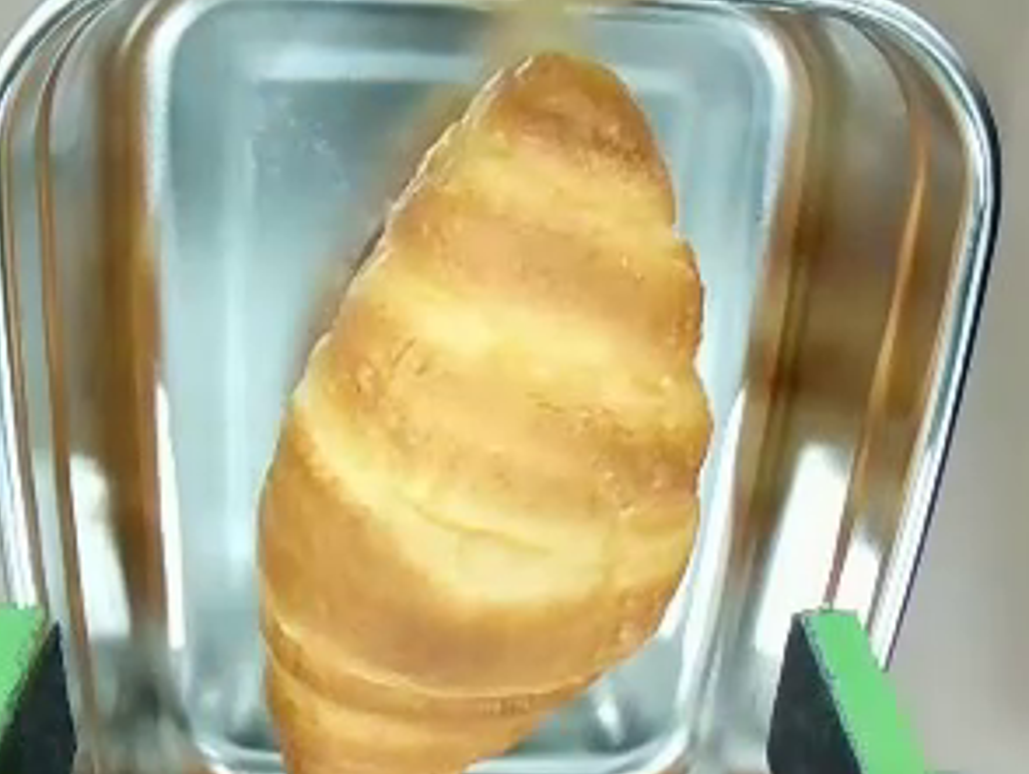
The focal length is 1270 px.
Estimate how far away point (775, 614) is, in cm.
21.0
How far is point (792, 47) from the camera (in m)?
0.188
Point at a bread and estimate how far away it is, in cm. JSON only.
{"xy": [477, 513], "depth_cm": 17.2}
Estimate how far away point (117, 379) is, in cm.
19.8
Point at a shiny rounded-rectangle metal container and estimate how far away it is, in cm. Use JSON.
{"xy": [204, 120], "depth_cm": 19.9}
